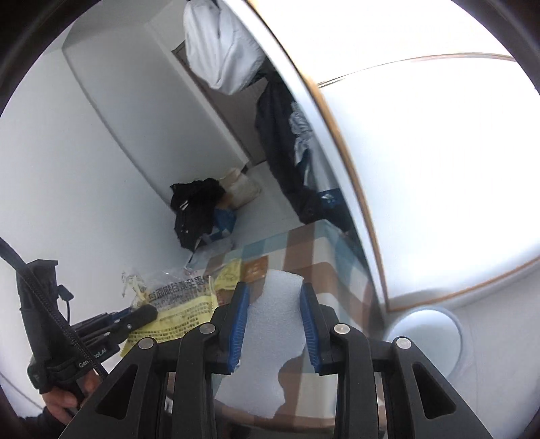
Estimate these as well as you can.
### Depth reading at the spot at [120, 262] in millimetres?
1016 mm

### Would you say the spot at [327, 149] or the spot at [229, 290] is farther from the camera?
the spot at [229, 290]

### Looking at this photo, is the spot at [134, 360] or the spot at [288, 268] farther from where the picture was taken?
the spot at [288, 268]

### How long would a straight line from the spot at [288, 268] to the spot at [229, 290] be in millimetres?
146 mm

